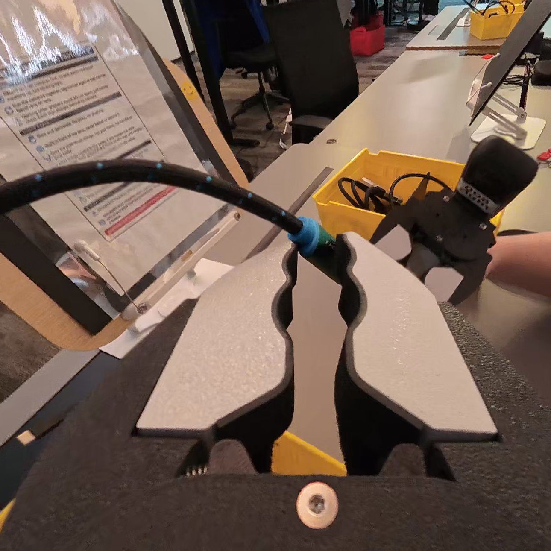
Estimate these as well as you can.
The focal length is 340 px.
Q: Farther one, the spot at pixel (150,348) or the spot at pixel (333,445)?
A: the spot at pixel (333,445)
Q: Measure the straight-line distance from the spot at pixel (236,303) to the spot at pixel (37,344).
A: 187.6 centimetres
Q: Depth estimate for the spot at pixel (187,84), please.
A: 49.1 centimetres
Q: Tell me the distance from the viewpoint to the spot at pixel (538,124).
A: 91.5 centimetres
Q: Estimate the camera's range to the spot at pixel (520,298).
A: 48.2 centimetres
